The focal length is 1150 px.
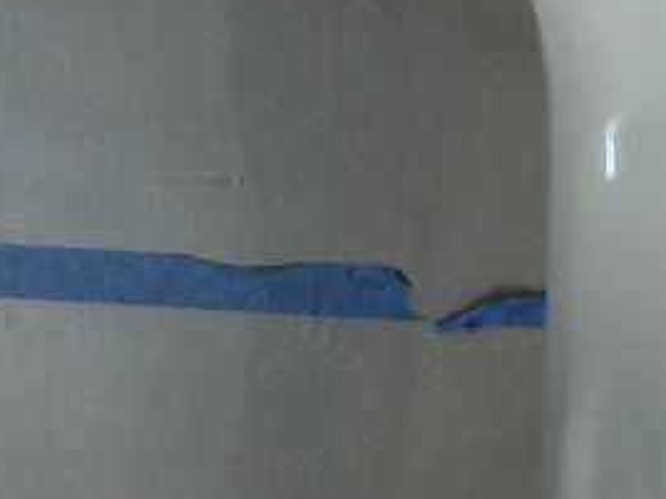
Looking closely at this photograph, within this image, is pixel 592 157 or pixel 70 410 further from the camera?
pixel 70 410

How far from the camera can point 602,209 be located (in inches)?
5.09

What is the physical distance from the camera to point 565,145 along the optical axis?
0.436ft

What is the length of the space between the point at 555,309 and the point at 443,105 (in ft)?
0.195

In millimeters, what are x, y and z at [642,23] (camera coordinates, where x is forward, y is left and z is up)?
(123, -34, 25)

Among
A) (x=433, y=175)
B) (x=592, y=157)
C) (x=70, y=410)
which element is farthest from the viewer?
(x=70, y=410)

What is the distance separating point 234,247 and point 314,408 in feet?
0.108

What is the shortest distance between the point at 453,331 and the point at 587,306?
7.0cm

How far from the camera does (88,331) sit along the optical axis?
21.1 centimetres

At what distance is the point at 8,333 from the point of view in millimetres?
213

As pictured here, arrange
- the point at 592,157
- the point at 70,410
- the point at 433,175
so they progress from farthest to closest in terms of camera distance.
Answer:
the point at 70,410
the point at 433,175
the point at 592,157

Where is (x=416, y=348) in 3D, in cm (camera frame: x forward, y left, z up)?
(20.3, -1.5, -1.7)

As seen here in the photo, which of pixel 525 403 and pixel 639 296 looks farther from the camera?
pixel 525 403

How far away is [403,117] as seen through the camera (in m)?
0.188

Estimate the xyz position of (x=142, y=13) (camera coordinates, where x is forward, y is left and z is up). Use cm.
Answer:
(18.9, 3.0, 3.8)

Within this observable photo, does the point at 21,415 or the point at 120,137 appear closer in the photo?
the point at 120,137

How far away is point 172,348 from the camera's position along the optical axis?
0.210 meters

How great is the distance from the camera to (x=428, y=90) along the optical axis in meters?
0.186

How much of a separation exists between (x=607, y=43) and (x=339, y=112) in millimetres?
71

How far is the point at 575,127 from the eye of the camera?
5.14 inches

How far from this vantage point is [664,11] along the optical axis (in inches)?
4.81

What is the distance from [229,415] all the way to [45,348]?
0.034 metres

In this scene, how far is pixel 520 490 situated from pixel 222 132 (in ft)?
0.273
